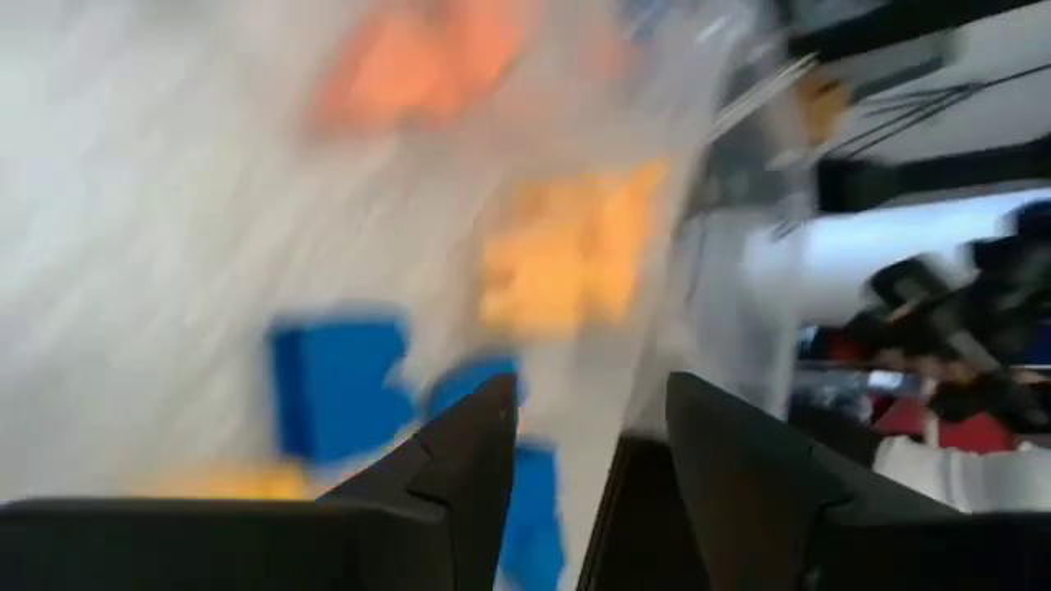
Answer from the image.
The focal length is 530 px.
Question: For my lab report, what is the width of the blue block at pixel (x=345, y=409), in m? A rough figure will do. Just the number.
Answer: 0.05

Question: Compute the depth of the blue block at pixel (x=345, y=409) in camera coordinates. Give it in m. A rough figure will do. Just the number.
Answer: 0.23

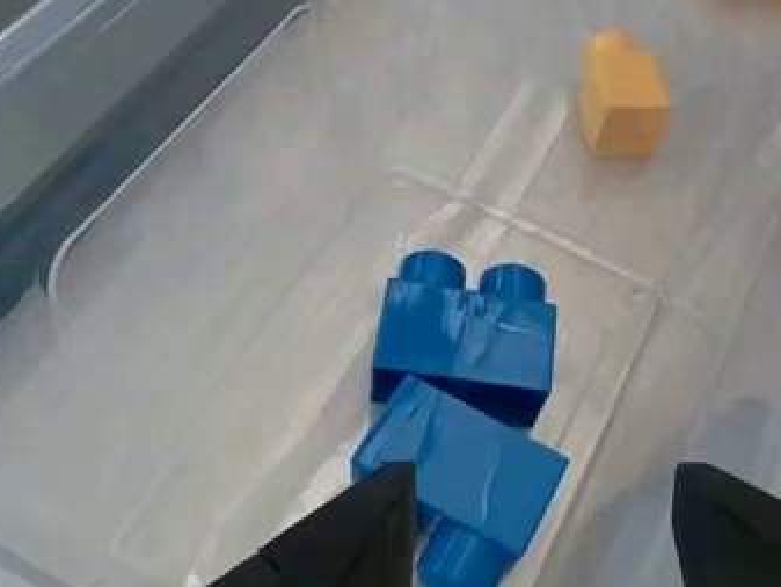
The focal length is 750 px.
Question: For my lab report, what is the width of the slanting yellow block at pixel (x=624, y=93), in m? A rough figure will do. Just the number.
Answer: 0.04

Question: Compute the depth of the slanting yellow block at pixel (x=624, y=93) in camera coordinates. Give it in m. A rough figure will do. Just the number.
Answer: 0.35

